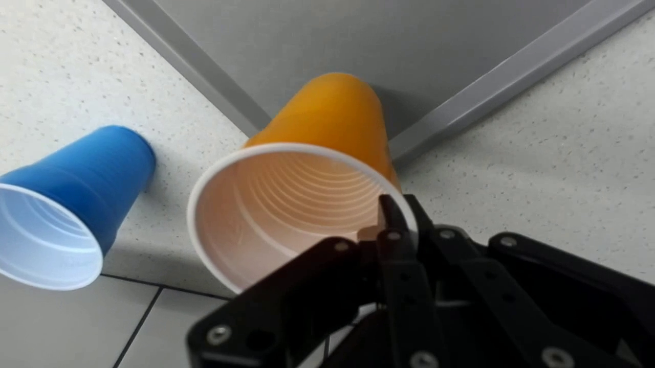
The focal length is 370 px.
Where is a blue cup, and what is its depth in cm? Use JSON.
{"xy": [69, 194], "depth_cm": 23.6}
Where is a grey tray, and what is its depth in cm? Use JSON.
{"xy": [446, 55], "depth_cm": 26.6}
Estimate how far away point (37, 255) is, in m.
0.278
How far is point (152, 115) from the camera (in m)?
0.317
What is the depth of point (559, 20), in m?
0.247
